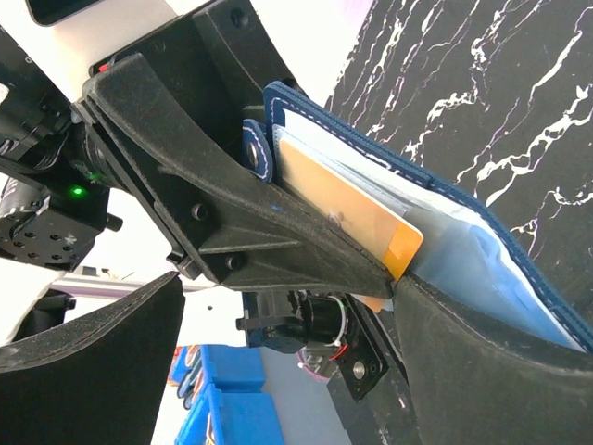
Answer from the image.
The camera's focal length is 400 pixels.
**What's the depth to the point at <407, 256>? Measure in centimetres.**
12.8 cm

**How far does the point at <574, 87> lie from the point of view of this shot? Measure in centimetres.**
32.2 cm

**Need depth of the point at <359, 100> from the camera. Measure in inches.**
23.4 in

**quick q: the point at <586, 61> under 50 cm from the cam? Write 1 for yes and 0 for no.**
1

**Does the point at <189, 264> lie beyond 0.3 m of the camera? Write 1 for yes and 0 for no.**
0

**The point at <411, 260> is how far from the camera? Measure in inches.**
5.2 in

